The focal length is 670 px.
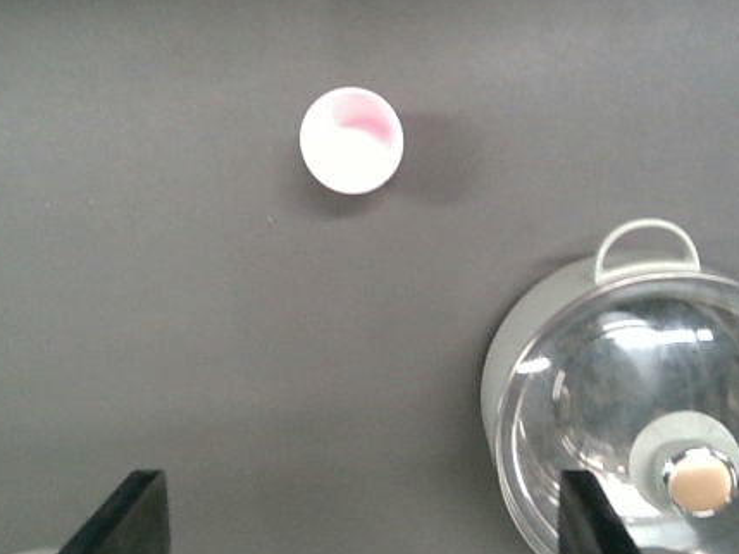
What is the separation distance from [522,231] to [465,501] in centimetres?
24.8

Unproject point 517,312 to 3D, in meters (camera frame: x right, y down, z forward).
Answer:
(0.119, 0.028, 0.530)

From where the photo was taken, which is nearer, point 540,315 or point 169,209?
point 540,315

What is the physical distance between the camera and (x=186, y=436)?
622mm

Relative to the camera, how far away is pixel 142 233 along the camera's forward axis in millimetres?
604

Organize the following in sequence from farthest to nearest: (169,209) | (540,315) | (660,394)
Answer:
(169,209), (660,394), (540,315)

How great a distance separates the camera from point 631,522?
507 mm

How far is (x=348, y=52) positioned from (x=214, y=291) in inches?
9.48

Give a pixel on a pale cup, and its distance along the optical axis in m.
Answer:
(352,141), 0.567 m

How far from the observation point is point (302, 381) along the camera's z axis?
1.981 feet

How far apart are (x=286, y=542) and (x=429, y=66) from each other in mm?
448

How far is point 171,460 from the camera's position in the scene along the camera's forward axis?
0.627 meters

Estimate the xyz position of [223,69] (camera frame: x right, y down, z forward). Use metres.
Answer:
(-0.127, -0.180, 0.578)

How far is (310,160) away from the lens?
50.9 cm

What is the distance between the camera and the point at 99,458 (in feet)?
2.082

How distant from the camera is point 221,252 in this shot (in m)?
0.598

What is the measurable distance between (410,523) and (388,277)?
22.6cm

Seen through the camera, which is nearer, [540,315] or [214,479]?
[540,315]
